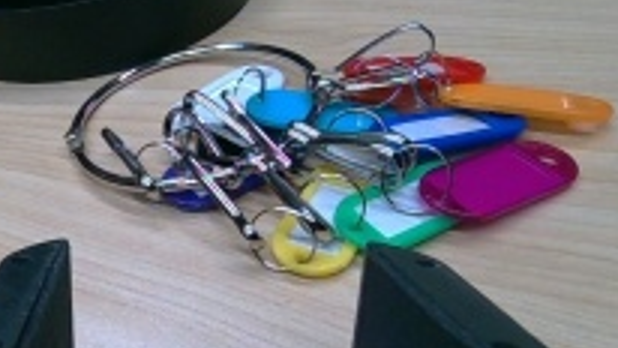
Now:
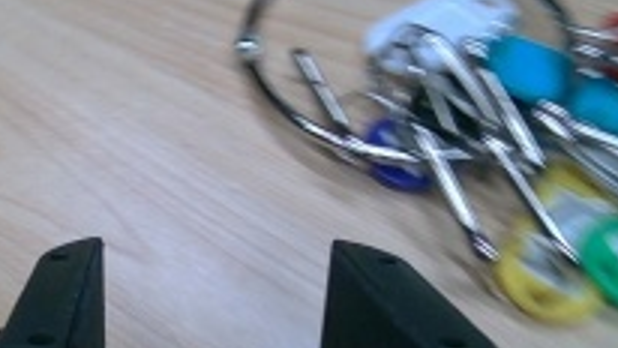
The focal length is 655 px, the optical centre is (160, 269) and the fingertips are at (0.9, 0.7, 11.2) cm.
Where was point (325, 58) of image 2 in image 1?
[138, 136]
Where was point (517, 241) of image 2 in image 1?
[285, 225]
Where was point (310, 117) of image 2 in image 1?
[120, 175]
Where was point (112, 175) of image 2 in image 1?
out of view
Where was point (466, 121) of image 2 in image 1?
[236, 149]
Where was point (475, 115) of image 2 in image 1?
[243, 144]
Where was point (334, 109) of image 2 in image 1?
[134, 162]
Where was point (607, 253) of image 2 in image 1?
[354, 217]
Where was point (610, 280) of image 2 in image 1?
[359, 235]
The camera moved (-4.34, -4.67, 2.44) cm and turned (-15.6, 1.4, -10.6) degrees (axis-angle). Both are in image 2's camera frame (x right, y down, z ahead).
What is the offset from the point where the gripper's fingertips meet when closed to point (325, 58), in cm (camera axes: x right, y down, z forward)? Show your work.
Same point in image 1: (138, 136)
Lens distortion: small
Corrected for the turn = (138, 136) rotated by (15.6, -1.4, 10.6) degrees = (164, -69)
Disparity in x = 164 − 325 = -161 px
Pixels from centre = 164 − 160 = 4 px
Depth = (focal length × move right − pixels from centre × move ahead) / disparity = (655 × (-4.34) − 4 × 2.44) / (-161) = (-2842.7 − 9.76) / (-161) = -2852.46 / (-161) = 17.7 cm
Right of the camera = (x − centre x) × depth / focal length = (325 − 160) × 17.7 / 655 = 4.5 cm
Down from the camera = (y − centre y) × depth / focal length = (58 − 269) × 17.7 / 655 = -5.7 cm
Offset = (right, down, depth) − fingertips = (4.5, -5.7, 17.7) − (0.9, 0.7, 11.2) = (3.6, -6.4, 6.5) cm
Between the fingers? no
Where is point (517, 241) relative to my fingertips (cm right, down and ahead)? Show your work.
Same point in image 1: (285, 225)
Lens distortion: small
Corrected for the turn = (285, 225) rotated by (15.6, -1.4, 10.6) degrees = (298, 64)
Disparity in x = 298 − 517 = -219 px
Pixels from centre = 298 − 160 = 138 px
Depth = (focal length × move right − pixels from centre × move ahead) / disparity = (655 × (-4.34) − 138 × 2.44) / (-219) = (-2842.7 − 336.72) / (-219) = -3179.42 / (-219) = 14.5 cm
Right of the camera = (x − centre x) × depth / focal length = (517 − 160) × 14.5 / 655 = 7.9 cm
Down from the camera = (y − centre y) × depth / focal length = (241 − 269) × 14.5 / 655 = -0.6 cm
Offset = (right, down, depth) − fingertips = (7.9, -0.6, 14.5) − (0.9, 0.7, 11.2) = (7.0, -1.3, 3.3) cm
Between the fingers? no
